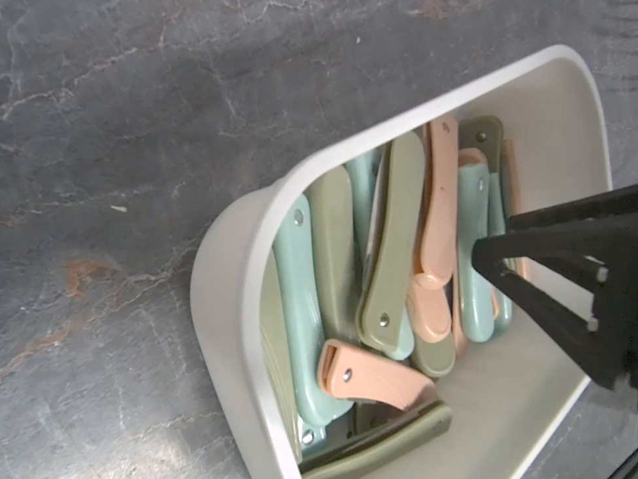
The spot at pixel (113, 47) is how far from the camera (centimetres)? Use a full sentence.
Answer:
Measured from the camera, the spot at pixel (113, 47) is 15.6 centimeters away.
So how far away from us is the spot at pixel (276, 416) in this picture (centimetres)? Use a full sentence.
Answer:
The camera sees the spot at pixel (276, 416) at a depth of 12.2 centimeters.
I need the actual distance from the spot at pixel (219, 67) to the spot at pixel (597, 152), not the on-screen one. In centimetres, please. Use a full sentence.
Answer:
Measured in 3D, the distance from the spot at pixel (219, 67) to the spot at pixel (597, 152) is 21.1 centimeters.
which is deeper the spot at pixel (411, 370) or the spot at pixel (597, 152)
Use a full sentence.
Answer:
Of the spot at pixel (411, 370) and the spot at pixel (597, 152), the one farther from the camera is the spot at pixel (597, 152).
